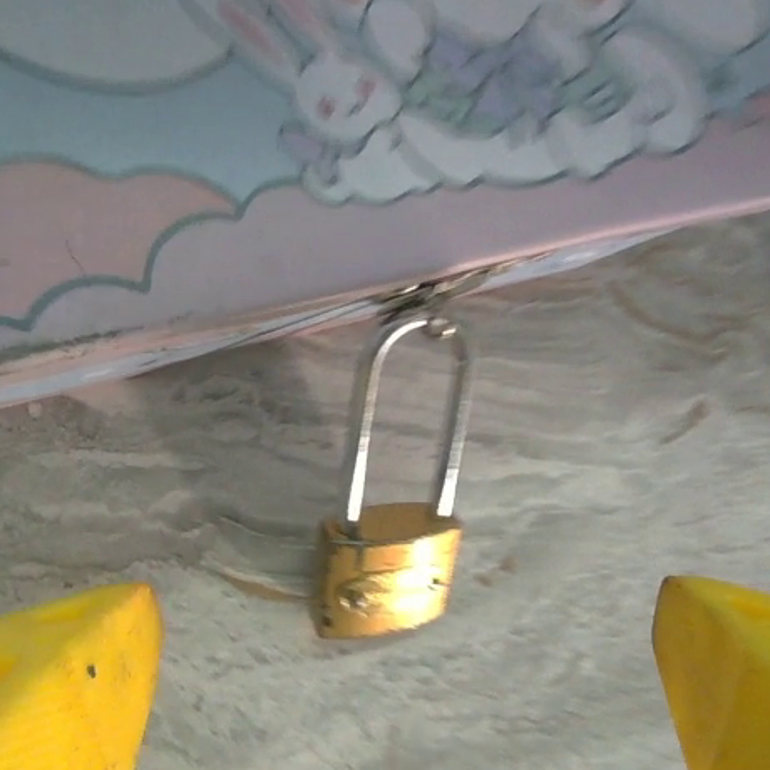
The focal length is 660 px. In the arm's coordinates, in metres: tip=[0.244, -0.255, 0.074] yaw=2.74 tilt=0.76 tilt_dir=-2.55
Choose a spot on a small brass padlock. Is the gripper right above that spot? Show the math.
Small brass padlock: pixel (387, 580)
Spot straight below the gripper: (282, 570)
Gap right in the image ~ 0.017 m
Gap up in the image ~ -0.002 m
Image right, in the arm's axes = (cos(yaw), sin(yaw)) = (cos(2.74), sin(2.74)) = (-0.920, 0.391)
Image up, in the arm's axes = (-sin(yaw), cos(yaw)) = (-0.391, -0.920)
Move = gap right * image right + gap up * image up = 0.017 * (-0.920, 0.391) + (-0.002) * (-0.391, -0.920) = (-0.015, 0.008) m
Target = tip + move = (0.244, -0.255) + (-0.015, 0.008) = (0.229, -0.247) m
Distance to move = sqrt((-0.015)**2 + 0.008**2) = 0.017 m
Lined up (within 0.02 m)? 0.017 < 0.02, so yes
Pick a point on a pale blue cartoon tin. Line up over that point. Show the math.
Pale blue cartoon tin: pixel (102, 236)
Spot straight below the gripper: (282, 570)
Gap right in the image ~ -0.043 m
Gap up in the image ~ 0.044 m
Image right, in the arm's axes = (cos(yaw), sin(yaw)) = (cos(2.74), sin(2.74)) = (-0.920, 0.391)
Image up, in the arm's axes = (-sin(yaw), cos(yaw)) = (-0.391, -0.920)
Move = gap right * image right + gap up * image up = -0.043 * (-0.920, 0.391) + 0.044 * (-0.391, -0.920) = (0.022, -0.057) m
Target = tip + move = (0.244, -0.255) + (0.022, -0.057) = (0.266, -0.312) m
Distance to move = sqrt(0.022**2 + (-0.057)**2) = 0.061 m
Already lined up (within 0.02 m)? 0.061 >= 0.02, so no
